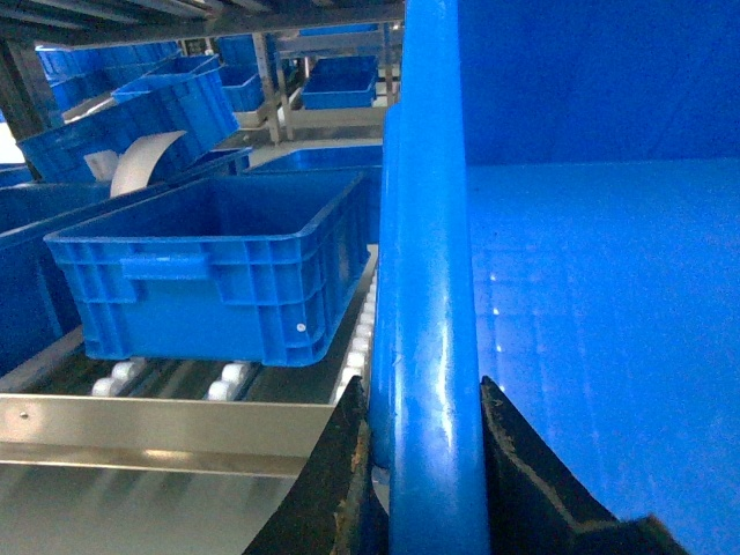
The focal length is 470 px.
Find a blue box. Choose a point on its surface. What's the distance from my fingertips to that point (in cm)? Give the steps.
Where the fingertips would meet: pixel (420, 392), depth ≈ 10.0 cm
Blue box: pixel (214, 267), depth ≈ 48.9 cm
Forward = object depth - fingertip depth = 48.9 - 10.0 = 38.9 cm
Right of the fingertips ≈ -18.4 cm
Down from the fingertips ≈ -4.4 cm
Total distance = √(forward² + right² + down²) = √(38.9² + (-18.4)² + (-4.4)²) = 43.3 cm
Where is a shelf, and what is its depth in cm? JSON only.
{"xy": [231, 375], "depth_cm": 54.1}
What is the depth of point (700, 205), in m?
0.27
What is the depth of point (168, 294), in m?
0.52
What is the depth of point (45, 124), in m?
1.11
